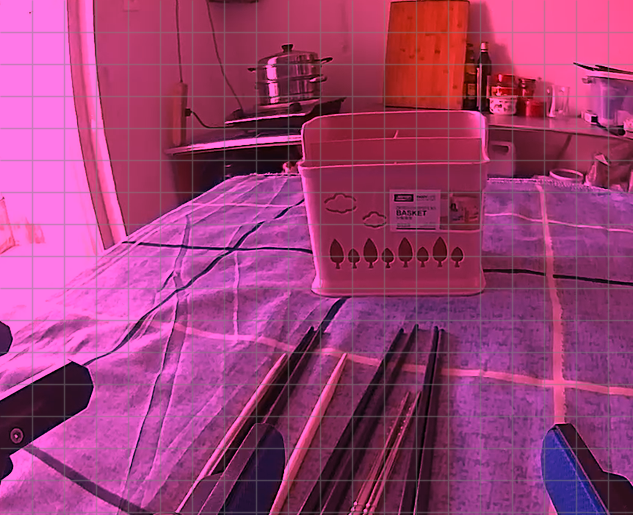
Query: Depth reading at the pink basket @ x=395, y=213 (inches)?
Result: 13.3
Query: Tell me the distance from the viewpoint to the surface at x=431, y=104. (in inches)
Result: 61.2
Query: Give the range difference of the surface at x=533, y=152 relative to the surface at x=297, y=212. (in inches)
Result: 35.9
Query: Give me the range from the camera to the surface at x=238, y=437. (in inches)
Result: 9.2
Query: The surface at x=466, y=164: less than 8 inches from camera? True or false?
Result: False.
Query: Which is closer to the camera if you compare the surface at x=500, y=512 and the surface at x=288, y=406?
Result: surface at x=500, y=512
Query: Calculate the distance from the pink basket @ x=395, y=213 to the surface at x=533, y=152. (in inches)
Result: 55.8
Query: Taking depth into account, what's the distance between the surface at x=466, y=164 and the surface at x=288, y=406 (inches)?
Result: 8.1
